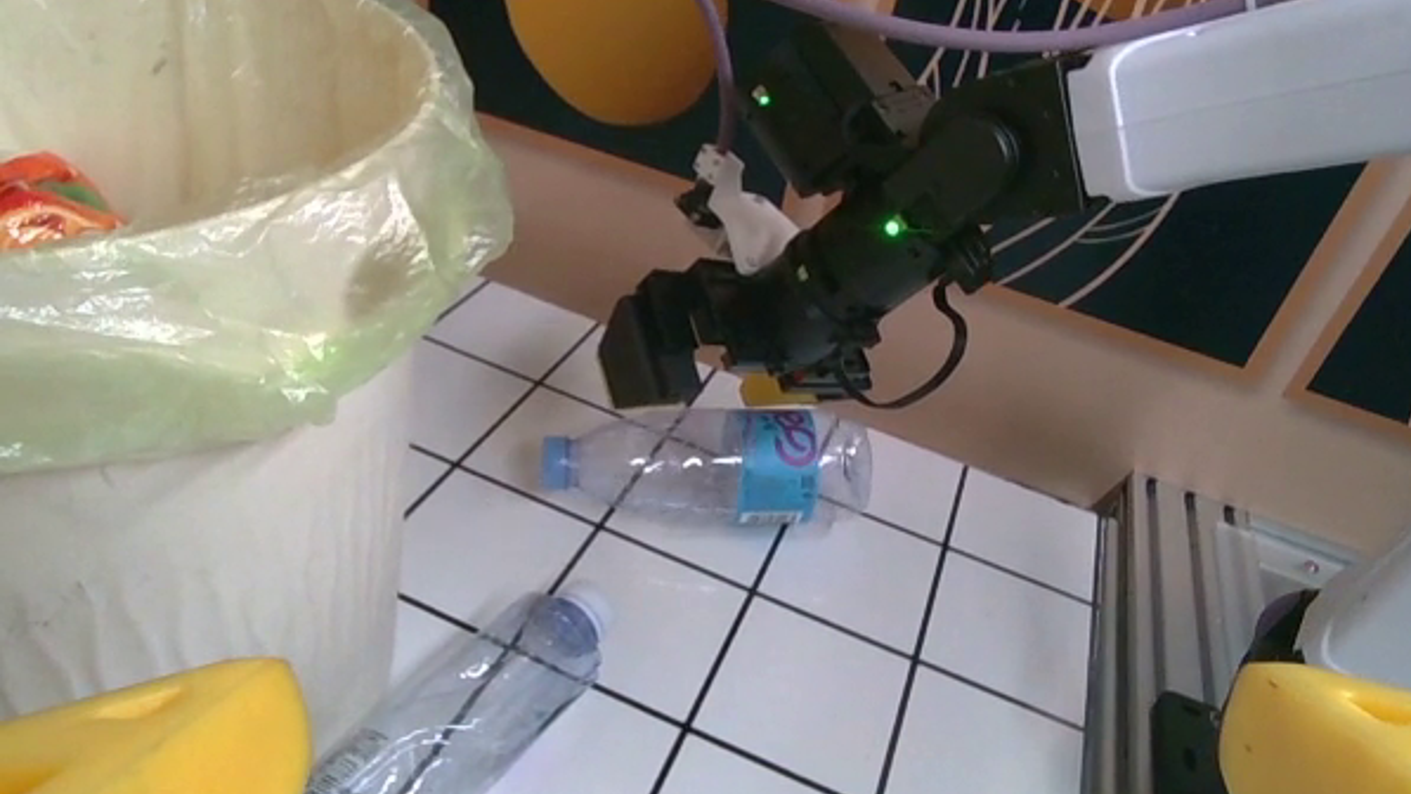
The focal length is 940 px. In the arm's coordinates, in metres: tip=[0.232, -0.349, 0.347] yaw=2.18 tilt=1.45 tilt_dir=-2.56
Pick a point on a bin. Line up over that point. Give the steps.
Bin: at (270, 114)
Where the gripper would land: below the picture
Gap right in the picture ≈ -0.194 m
Gap up in the picture ≈ 0.328 m
Picture right, in the arm's axes = (cos(yaw), sin(yaw)) = (cos(2.18), sin(2.18)) = (-0.572, 0.820)
Picture up, in the arm's axes = (-sin(yaw), cos(yaw)) = (-0.820, -0.572)
Move = gap right × picture right + gap up × picture up = -0.194 × (-0.572, 0.820) + 0.328 × (-0.820, -0.572) = (-0.158, -0.347) m
Target = tip + move = (0.232, -0.349) + (-0.158, -0.347) = (0.074, -0.696) m
Length of the move = √((-0.158)² + (-0.347)²) = 0.381 m
Lined up to begin with (within 0.02 m)? 0.381 ≥ 0.02, so no
